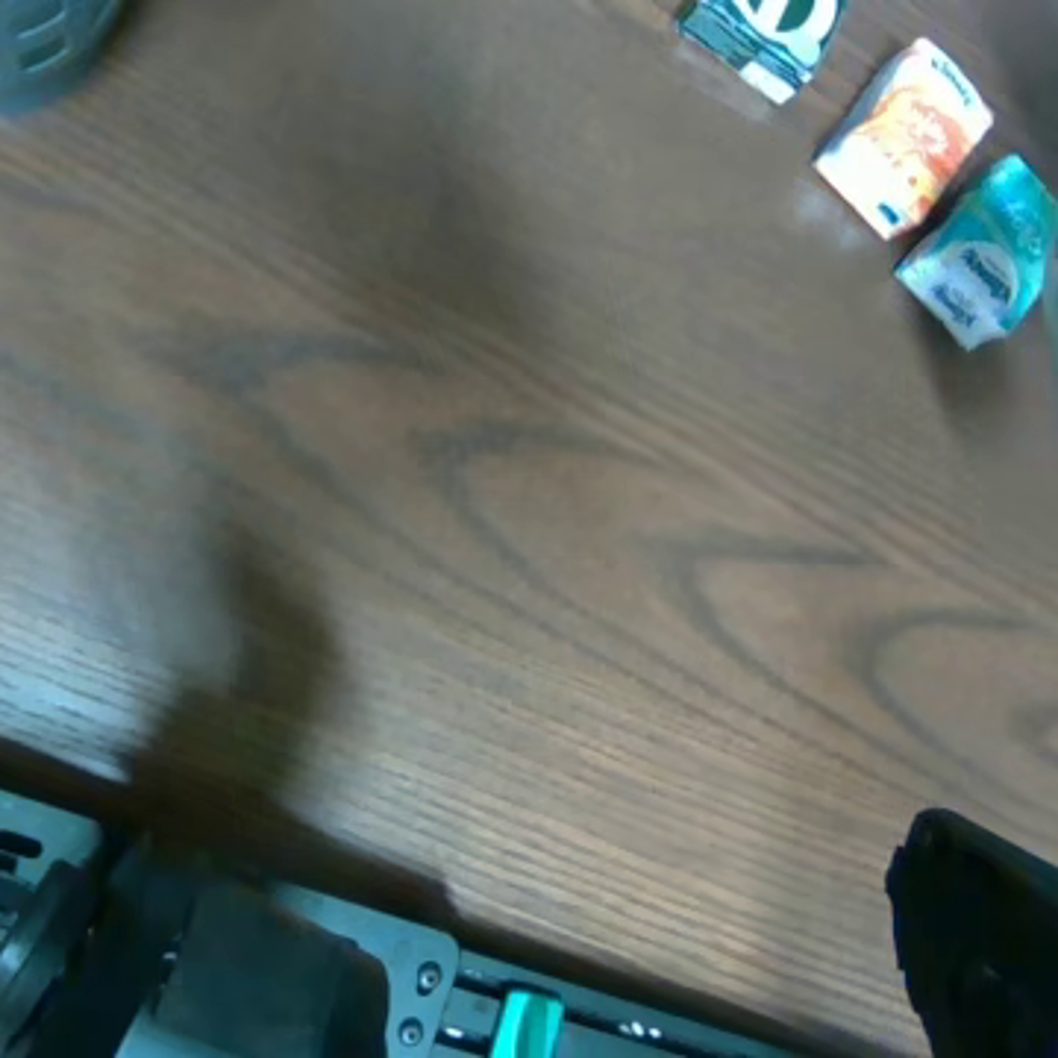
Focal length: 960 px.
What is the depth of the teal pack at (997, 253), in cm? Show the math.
Physical size ≈ 7.0 cm
Endpoints: (934, 317), (1050, 201)
Apparent size = √((1050 - 934)² + (317 - 201)²) = 164 px
Distance = focal length · physical size / apparent size = 960 · 7.0 / 164 = 41.0 cm
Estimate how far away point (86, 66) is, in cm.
35.2
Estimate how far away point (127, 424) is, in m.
0.35
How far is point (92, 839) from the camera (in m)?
0.30
